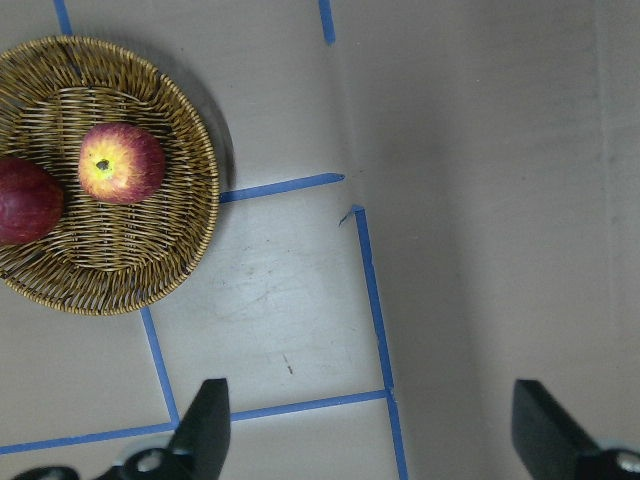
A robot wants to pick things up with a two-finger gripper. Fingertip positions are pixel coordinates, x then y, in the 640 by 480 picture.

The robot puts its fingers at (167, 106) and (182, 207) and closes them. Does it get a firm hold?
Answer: No

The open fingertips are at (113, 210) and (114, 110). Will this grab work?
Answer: Yes

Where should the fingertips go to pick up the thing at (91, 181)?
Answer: [[77, 155], [174, 171]]

